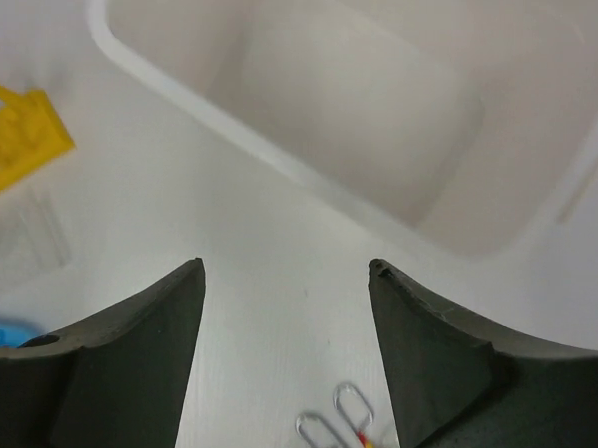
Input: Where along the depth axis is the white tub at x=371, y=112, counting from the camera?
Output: About 0.422m.
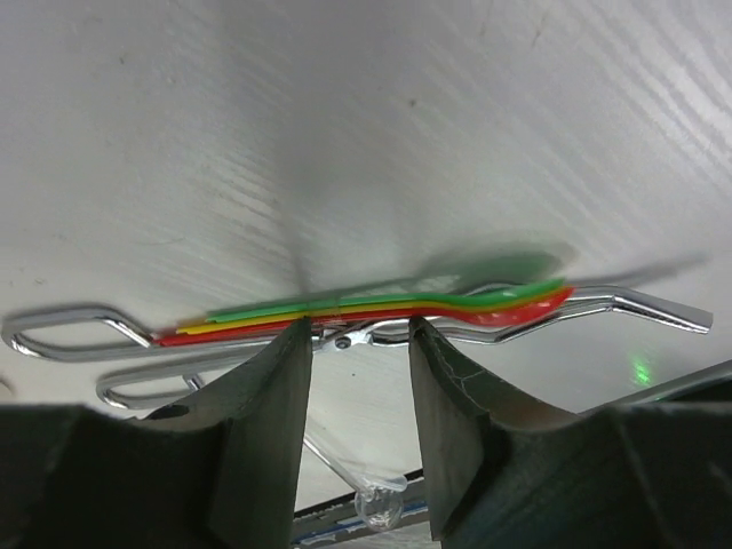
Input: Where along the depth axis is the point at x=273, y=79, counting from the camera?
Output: About 0.089m.
